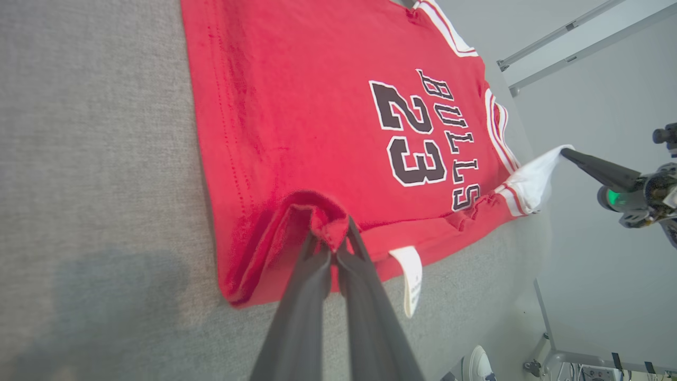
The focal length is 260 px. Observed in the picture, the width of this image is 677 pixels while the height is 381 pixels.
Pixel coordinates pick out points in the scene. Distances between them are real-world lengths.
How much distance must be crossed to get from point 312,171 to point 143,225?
8.7 cm

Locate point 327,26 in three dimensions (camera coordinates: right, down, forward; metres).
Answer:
(-0.007, -0.117, 0.192)

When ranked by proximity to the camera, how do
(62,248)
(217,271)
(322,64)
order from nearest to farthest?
(62,248) < (217,271) < (322,64)

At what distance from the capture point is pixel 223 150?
12.9 centimetres

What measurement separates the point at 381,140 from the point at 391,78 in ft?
0.227

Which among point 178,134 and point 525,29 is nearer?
point 178,134

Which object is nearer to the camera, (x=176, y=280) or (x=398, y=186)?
(x=176, y=280)

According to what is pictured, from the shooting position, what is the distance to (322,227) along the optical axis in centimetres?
9.2

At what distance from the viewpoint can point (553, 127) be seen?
1.047 metres

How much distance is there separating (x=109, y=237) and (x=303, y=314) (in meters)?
0.088

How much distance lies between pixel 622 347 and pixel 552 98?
106.1 centimetres

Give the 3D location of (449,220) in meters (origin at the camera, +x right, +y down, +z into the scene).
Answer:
(0.101, 0.033, 0.237)

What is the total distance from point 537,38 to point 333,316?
137.6 cm

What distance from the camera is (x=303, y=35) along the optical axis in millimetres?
175

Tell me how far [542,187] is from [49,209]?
15.50 inches

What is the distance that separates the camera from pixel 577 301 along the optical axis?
1089 mm

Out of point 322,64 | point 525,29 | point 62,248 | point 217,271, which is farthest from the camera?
point 525,29

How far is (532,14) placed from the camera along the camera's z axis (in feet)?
2.944

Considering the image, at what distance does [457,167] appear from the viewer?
267mm

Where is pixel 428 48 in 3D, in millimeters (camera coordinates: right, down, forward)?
(106, -158, 300)

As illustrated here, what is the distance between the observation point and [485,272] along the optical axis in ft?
0.950

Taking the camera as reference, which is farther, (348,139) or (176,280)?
(348,139)

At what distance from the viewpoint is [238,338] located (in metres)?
0.121
